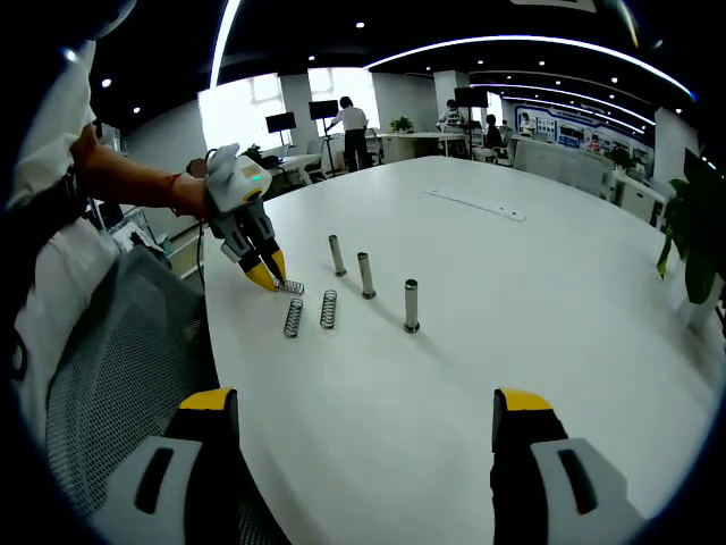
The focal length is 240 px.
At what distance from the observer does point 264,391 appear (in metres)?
0.199

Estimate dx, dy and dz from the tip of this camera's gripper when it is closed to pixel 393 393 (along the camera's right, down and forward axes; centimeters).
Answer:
(1.8, 3.4, 6.2)

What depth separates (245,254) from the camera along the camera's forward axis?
0.285 meters

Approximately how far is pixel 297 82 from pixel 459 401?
5430mm

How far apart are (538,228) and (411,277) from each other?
312 mm

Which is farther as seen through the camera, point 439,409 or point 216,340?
point 216,340

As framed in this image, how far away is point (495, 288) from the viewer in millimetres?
271

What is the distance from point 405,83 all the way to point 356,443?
6797mm

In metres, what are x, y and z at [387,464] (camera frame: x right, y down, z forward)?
(0.015, 0.134, 0.136)

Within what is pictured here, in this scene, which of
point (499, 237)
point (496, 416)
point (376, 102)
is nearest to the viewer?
point (496, 416)

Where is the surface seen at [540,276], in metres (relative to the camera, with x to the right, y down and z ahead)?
(0.245, -0.007, 0.274)

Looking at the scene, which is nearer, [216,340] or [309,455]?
[309,455]

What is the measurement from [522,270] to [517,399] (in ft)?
0.878

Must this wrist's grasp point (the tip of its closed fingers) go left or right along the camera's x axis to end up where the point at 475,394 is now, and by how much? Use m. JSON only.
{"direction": "right", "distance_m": 0.088}

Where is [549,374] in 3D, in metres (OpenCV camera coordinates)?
(0.171, 0.087, 0.164)

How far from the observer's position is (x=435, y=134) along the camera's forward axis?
328.3cm

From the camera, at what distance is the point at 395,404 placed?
17.8 cm

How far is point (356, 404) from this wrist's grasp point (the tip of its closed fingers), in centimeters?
7.2

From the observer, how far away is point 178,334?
0.246 m

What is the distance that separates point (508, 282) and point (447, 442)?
219 mm

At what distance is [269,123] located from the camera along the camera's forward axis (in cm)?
323.2

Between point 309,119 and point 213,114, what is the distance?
195.1cm

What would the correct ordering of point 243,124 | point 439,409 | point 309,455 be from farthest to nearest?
1. point 243,124
2. point 439,409
3. point 309,455

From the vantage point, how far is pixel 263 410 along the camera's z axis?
0.595 feet

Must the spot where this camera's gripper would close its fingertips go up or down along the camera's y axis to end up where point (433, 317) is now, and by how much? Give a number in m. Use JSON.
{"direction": "up", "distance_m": 0.022}

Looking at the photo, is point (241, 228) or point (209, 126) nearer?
point (241, 228)

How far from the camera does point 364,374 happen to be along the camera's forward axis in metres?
0.206
